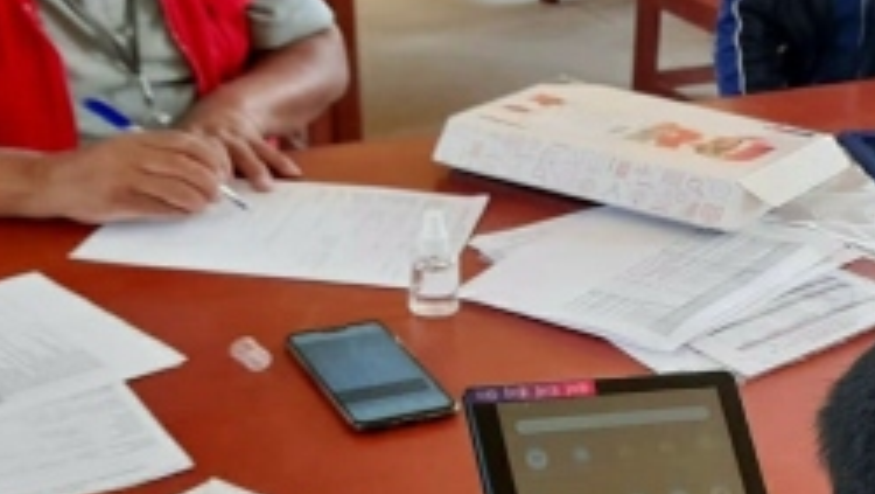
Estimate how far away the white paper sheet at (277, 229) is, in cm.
130.6
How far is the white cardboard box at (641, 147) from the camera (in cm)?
141.4
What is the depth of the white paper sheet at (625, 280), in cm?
126.7
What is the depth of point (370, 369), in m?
1.093
